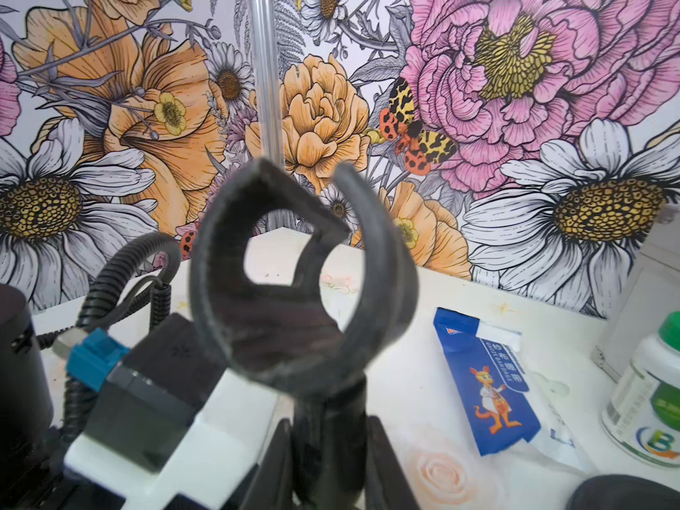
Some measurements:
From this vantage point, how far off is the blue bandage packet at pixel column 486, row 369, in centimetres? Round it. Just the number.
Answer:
26
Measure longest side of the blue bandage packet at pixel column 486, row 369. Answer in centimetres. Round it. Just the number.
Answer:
13
